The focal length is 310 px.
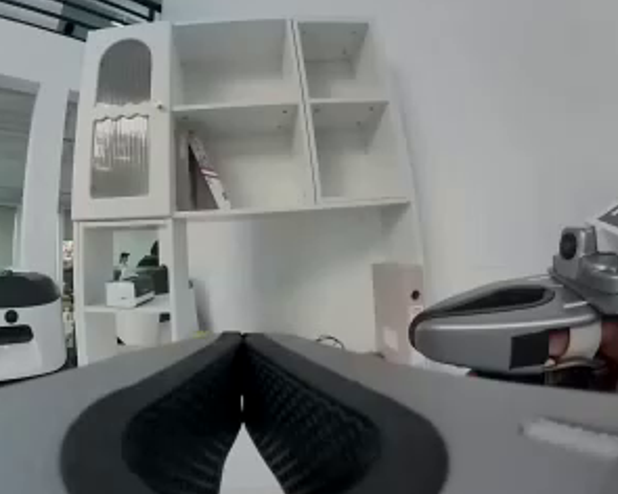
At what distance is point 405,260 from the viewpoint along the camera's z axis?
3.336ft

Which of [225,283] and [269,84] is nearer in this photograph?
[269,84]

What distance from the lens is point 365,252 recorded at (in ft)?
4.07

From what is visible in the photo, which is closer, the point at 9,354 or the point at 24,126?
the point at 9,354

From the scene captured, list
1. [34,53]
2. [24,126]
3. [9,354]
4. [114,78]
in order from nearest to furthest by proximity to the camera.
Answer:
[114,78], [9,354], [34,53], [24,126]

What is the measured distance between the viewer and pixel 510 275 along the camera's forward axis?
33.54 inches

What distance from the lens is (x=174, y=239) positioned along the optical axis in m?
0.83

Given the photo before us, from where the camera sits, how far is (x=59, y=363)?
108.5 cm

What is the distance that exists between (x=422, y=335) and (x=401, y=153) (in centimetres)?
82.5

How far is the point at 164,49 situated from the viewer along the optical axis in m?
0.77

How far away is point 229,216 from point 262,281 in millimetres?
691

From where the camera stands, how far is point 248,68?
1.09 m

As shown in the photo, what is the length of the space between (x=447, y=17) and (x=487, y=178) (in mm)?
562

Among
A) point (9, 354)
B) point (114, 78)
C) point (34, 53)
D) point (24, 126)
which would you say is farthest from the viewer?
point (24, 126)

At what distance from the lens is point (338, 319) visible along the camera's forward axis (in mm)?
1306

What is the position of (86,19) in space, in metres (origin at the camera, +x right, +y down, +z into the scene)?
(-1.866, -1.946, 1.830)

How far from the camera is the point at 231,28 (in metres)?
0.85

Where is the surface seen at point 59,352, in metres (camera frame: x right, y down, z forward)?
(-1.029, 0.511, 1.096)

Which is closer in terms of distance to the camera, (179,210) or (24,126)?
(179,210)

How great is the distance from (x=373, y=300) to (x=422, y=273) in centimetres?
27.4

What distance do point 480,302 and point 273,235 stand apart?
1319mm

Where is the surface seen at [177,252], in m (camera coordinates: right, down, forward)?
(-0.367, 0.023, 0.844)

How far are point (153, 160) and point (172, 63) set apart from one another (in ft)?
1.12
